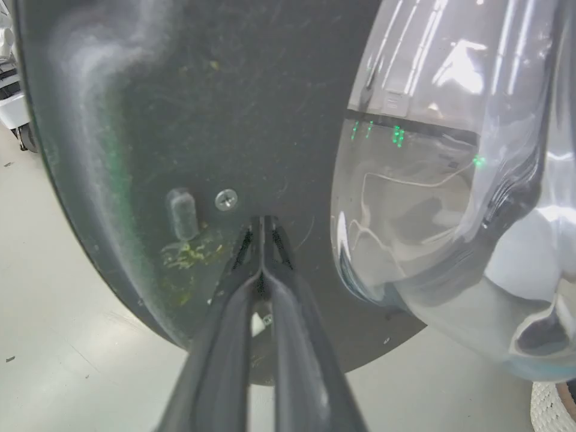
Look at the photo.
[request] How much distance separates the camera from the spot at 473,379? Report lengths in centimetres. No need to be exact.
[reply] ~50 centimetres
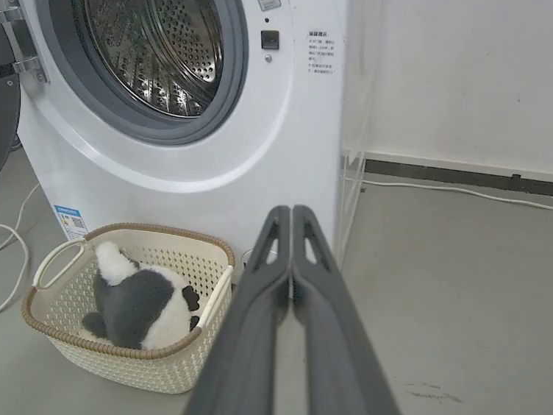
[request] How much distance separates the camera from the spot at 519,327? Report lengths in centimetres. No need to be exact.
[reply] ~64 centimetres
